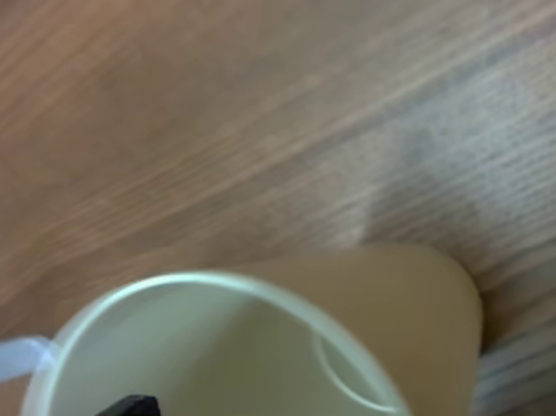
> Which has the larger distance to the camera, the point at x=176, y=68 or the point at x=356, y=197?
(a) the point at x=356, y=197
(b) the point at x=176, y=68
(b)
